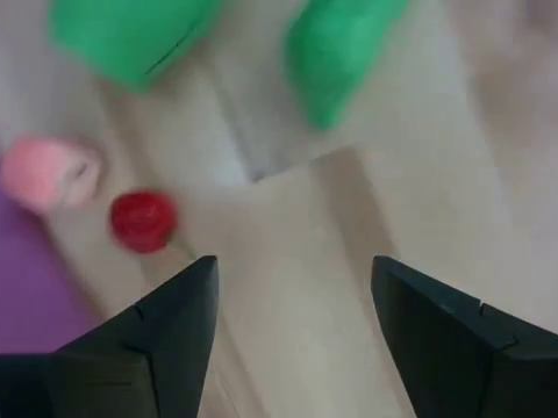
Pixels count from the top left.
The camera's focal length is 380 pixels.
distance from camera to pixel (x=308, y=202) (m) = 0.149
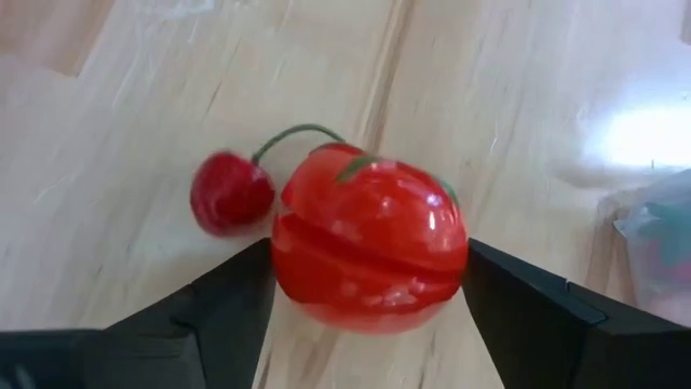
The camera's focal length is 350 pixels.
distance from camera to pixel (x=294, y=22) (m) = 0.133
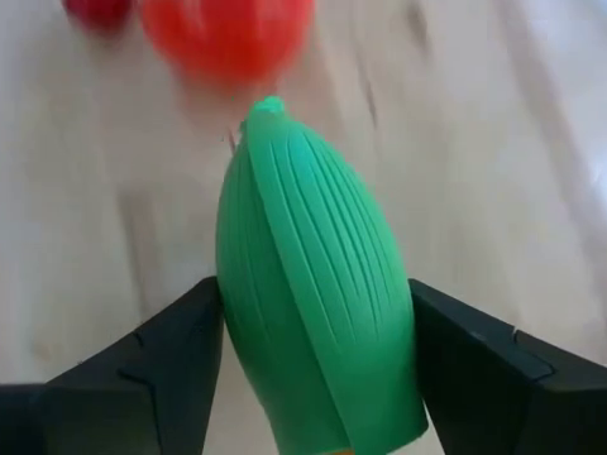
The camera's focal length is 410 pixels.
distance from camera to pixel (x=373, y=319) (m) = 0.085
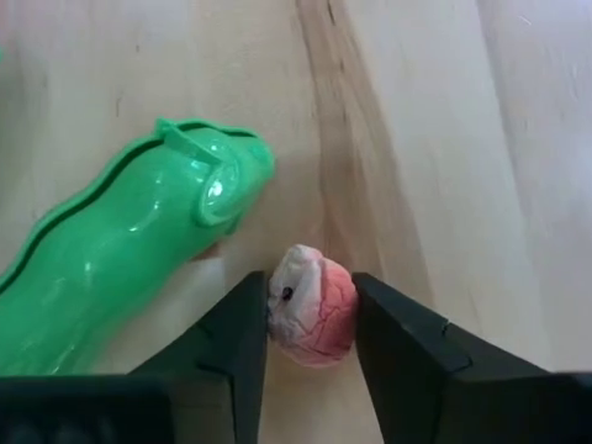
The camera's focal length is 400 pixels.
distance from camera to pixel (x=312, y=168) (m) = 0.117
